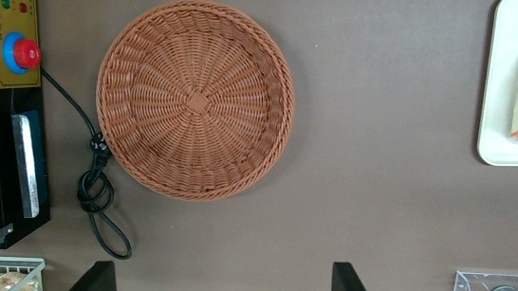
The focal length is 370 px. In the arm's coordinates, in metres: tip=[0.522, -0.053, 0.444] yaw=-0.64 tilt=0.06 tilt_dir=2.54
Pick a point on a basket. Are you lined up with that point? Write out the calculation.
Basket: pixel (195, 98)
Going straight down, the gripper lands at: (259, 138)
Gap right in the image: about -0.099 m
Gap up in the image: about 0.063 m
Image right, in the arm's axes = (cos(yaw), sin(yaw)) = (cos(-0.64), sin(-0.64)) = (0.802, -0.597)
Image up, in the arm's axes = (-sin(yaw), cos(yaw)) = (0.597, 0.802)
Move = gap right * image right + gap up * image up = -0.099 * (0.802, -0.597) + 0.063 * (0.597, 0.802) = (-0.042, 0.110) m
Goal = tip + move = (0.522, -0.053) + (-0.042, 0.110) = (0.480, 0.057) m
Distance to move = sqrt((-0.042)^2 + 0.110^2) = 0.118 m
Lined up (within 0.02 m)? 0.118 >= 0.02, so no
